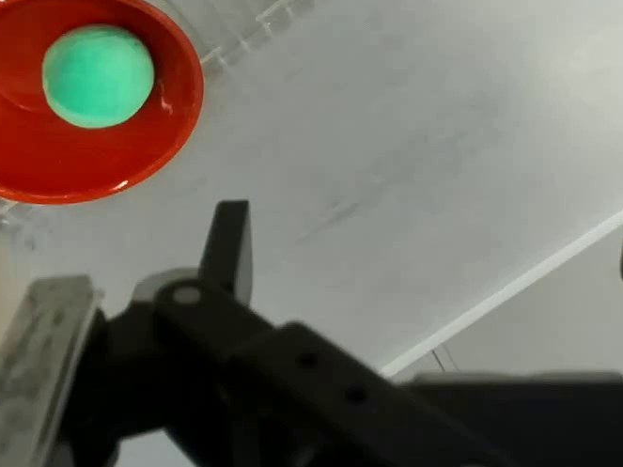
1. Camera distance of the green toy in inches?
16
2. Camera distance of the red bowl in inches?
17
3. Quick one: is the green toy under 5 in wide?
yes
4. If you measured straight from the green toy seen at [98, 77] to the red bowl seen at [8, 135] with a ruler, what would you get in inches?
3
